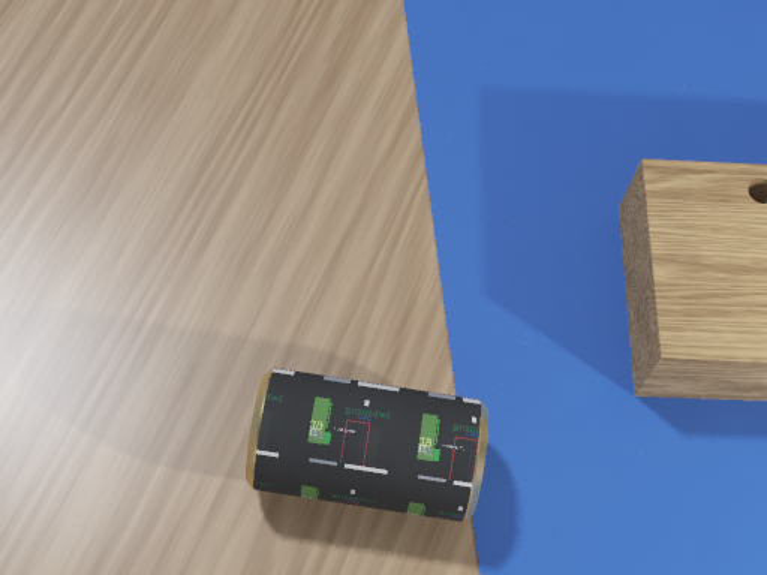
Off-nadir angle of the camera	26 deg
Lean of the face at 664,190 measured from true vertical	90 deg
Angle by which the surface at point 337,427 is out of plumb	82 deg
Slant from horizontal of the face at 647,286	88 deg
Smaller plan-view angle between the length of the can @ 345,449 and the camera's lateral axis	8 deg
